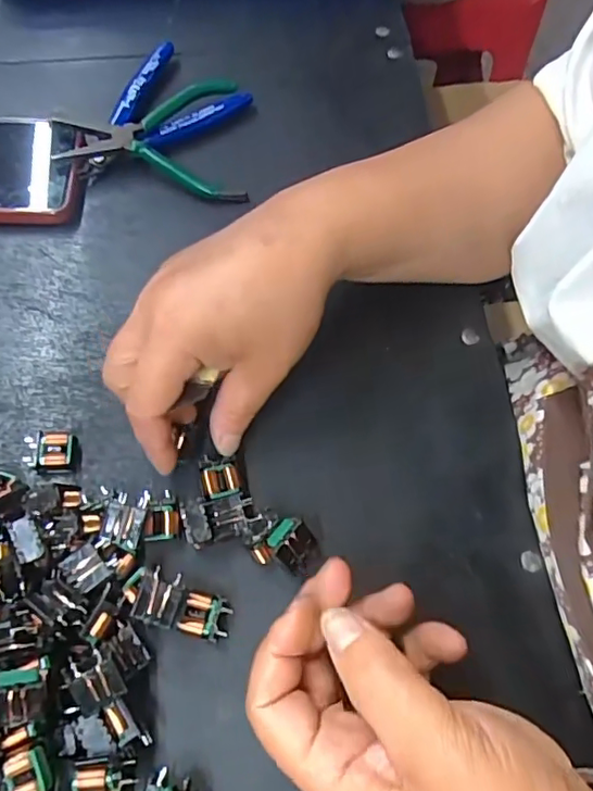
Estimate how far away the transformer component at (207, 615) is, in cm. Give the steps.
Edge pixels: (176, 619), (228, 635)
True span across the line of sight ≈ 2.4 cm
Span in the image = √((228 - 176)² + (635 - 619)²) = 54 px
Focal length ≈ 600 px
Distance = focal length × true span / span in the image = 600 × 2.4 / 54 = 26.7 cm
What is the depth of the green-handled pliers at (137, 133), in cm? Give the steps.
Edge pixels: (55, 119), (247, 199)
True span across the line of sight ≈ 13.2 cm
Span in the image = √((247 - 55)² + (199 - 119)²) = 208 px
Distance = focal length × true span / span in the image = 600 × 13.2 / 208 = 38.1 cm
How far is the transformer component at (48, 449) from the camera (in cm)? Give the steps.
Edge pixels: (23, 458), (80, 458)
True span across the line of sight ≈ 2.9 cm
Span in the image = 80 - 23 = 57 px
Distance = focal length × true span / span in the image = 600 × 2.9 / 57 = 30.5 cm
